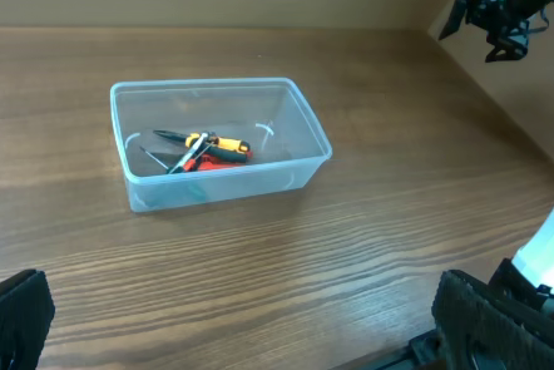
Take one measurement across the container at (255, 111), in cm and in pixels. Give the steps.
Real span: about 19.6 cm
Edge pixels: (213, 79), (230, 198)
Span in pixels = sqrt((230 - 213)^2 + (198 - 79)^2) = 120 px
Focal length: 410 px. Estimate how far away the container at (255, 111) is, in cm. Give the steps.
Depth = focal length * real span / span in pixels = 410 * 19.6 / 120 = 67.0 cm
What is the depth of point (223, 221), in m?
0.610
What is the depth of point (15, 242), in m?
0.513
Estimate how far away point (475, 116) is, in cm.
97.1
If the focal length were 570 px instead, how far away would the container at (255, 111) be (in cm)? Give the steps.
Depth = focal length * real span / span in pixels = 570 * 19.6 / 120 = 93.1 cm
